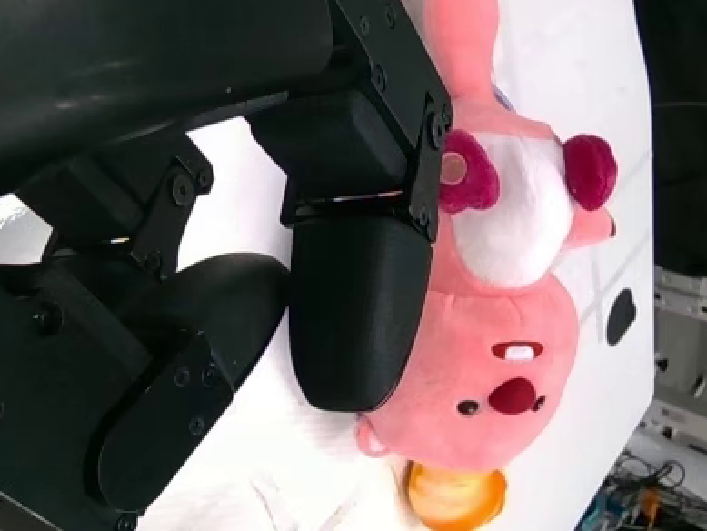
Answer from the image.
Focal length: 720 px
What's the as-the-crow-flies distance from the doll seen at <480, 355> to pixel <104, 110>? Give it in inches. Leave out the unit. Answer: 11.5
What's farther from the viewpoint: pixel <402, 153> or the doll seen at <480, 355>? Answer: doll seen at <480, 355>
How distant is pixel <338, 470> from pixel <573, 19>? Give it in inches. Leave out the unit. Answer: 13.6
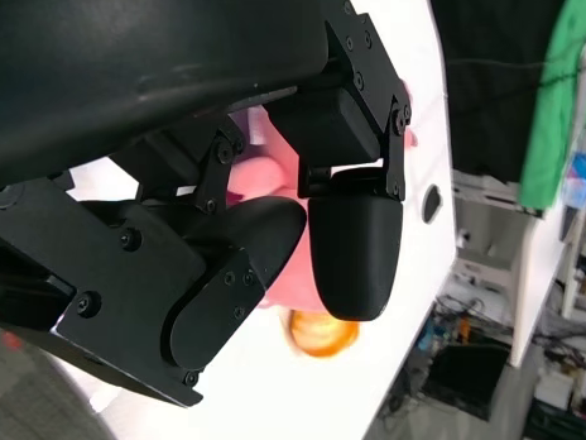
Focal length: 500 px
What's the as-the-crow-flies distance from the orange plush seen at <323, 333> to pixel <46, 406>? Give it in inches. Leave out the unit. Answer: 32.7
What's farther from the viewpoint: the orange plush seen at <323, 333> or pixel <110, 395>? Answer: orange plush seen at <323, 333>
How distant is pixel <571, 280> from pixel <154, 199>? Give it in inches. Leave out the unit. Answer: 119.6
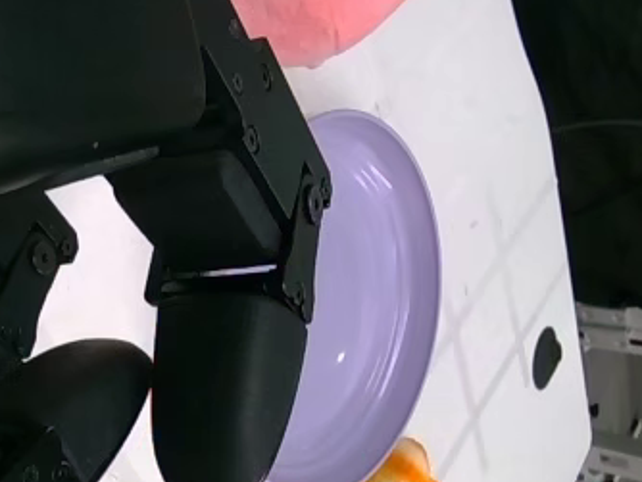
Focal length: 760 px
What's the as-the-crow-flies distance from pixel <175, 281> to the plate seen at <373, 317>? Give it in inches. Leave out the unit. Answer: 13.2
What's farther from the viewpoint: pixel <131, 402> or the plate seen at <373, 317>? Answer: plate seen at <373, 317>
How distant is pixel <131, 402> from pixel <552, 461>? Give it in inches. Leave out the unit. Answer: 28.8
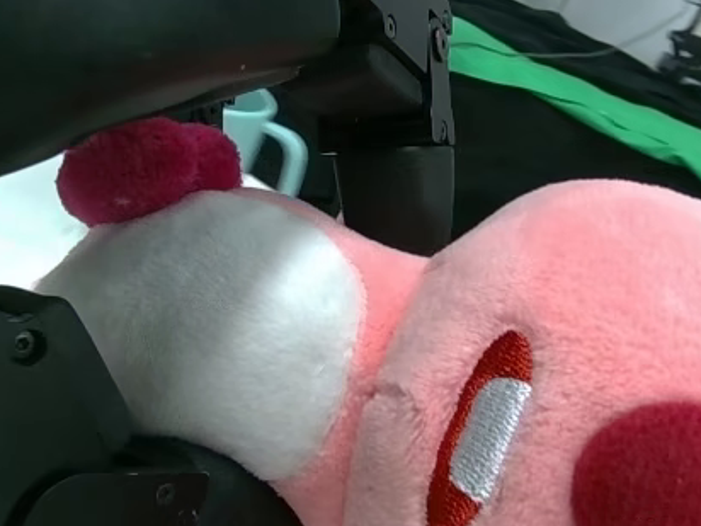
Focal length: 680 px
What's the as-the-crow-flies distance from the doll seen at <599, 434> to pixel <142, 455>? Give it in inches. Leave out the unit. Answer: 2.4
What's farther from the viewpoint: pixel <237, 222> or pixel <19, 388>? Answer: pixel <237, 222>
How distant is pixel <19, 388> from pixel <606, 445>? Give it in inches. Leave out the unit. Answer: 2.8
